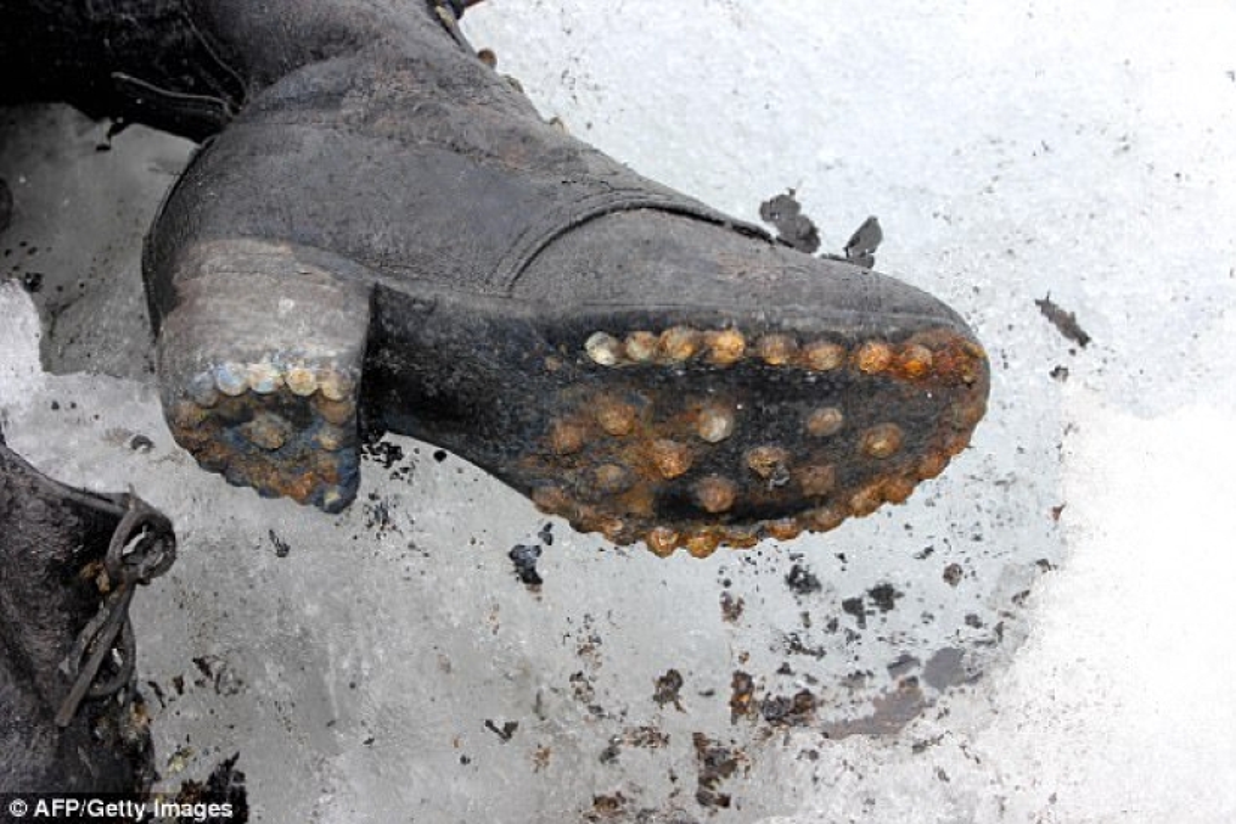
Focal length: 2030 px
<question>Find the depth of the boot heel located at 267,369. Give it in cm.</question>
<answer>60.3</answer>
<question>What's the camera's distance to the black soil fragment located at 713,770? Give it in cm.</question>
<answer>77.9</answer>
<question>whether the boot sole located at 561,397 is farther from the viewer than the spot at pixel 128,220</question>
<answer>no</answer>
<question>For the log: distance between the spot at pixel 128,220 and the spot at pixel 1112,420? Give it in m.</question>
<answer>0.404</answer>
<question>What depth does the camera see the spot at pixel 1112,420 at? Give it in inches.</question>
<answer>31.1</answer>
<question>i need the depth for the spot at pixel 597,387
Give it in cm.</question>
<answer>60.9</answer>
